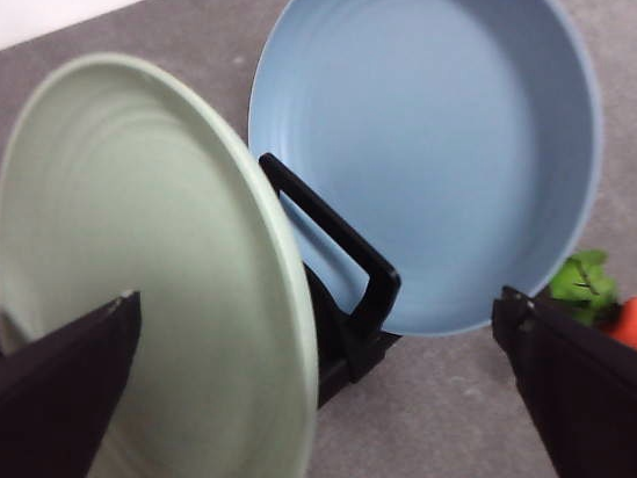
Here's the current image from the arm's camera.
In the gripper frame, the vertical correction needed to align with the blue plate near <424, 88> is 30 mm up.
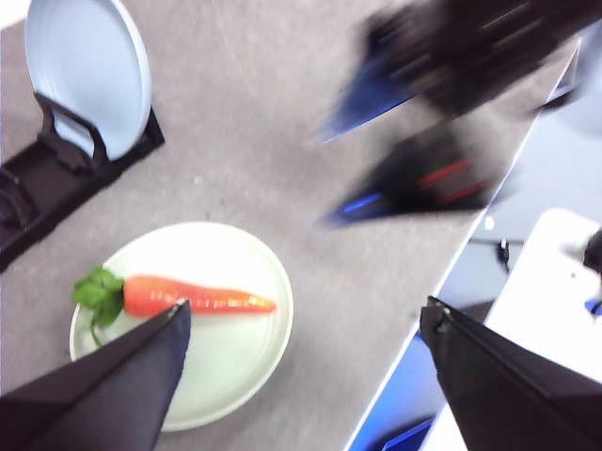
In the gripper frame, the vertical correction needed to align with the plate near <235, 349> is 174 mm down.
